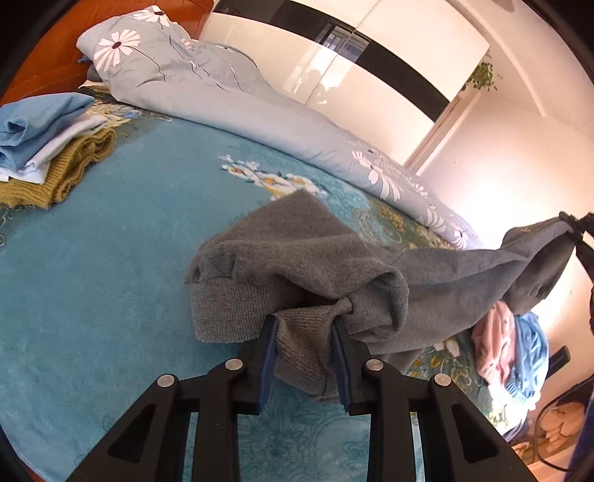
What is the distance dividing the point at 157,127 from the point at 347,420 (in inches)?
23.63

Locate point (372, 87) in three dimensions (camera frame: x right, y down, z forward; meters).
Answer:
(0.558, -1.359, 1.328)

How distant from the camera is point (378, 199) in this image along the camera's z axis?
64.3cm

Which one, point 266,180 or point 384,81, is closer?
point 266,180

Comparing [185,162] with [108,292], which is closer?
[108,292]

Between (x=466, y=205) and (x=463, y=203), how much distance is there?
5.9 centimetres

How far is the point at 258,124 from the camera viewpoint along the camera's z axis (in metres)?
0.496

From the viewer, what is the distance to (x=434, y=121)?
1462mm

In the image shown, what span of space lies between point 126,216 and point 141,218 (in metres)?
0.020

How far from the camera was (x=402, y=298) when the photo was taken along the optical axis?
0.125 metres

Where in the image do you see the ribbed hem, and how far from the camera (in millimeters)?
[301, 345], 115 millimeters

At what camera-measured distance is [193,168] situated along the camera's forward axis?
32.4 centimetres

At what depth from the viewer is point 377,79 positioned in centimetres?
127.8

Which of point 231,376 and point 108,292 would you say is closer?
point 231,376

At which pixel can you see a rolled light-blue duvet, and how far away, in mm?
[238,100], 554 mm

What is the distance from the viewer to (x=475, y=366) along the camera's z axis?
12.24 inches

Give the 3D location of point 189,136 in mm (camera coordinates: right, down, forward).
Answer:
(-237, -268, 393)

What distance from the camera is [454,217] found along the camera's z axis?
3.084 feet

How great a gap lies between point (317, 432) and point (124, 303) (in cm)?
19.5

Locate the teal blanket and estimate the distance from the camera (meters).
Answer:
(111,282), 0.149 meters
